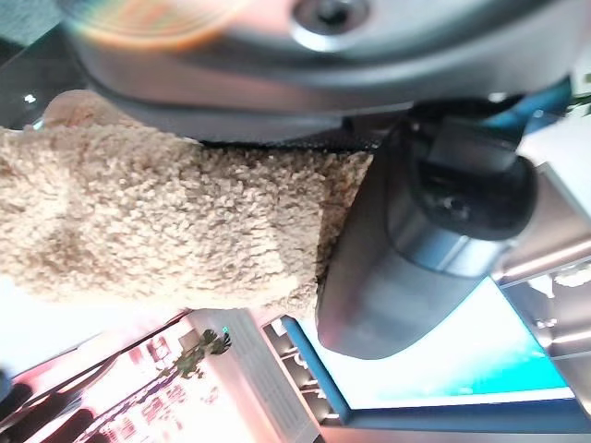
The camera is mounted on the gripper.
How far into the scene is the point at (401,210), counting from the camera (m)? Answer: 0.060
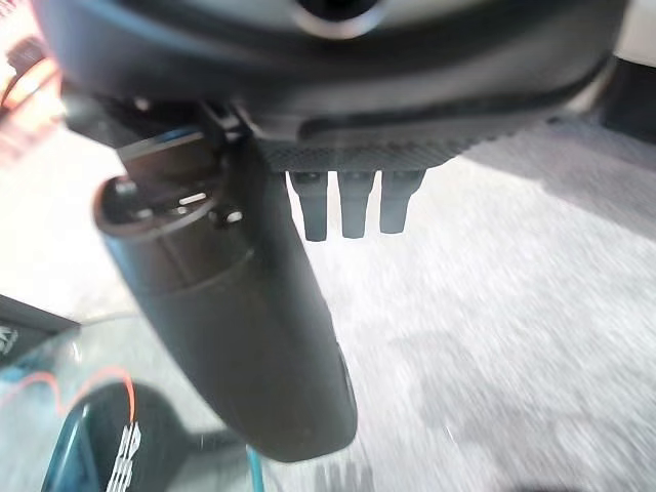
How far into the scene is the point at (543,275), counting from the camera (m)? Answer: 0.516
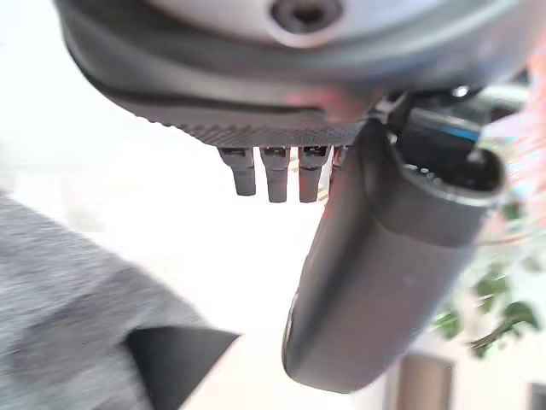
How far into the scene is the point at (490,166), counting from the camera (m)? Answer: 0.056
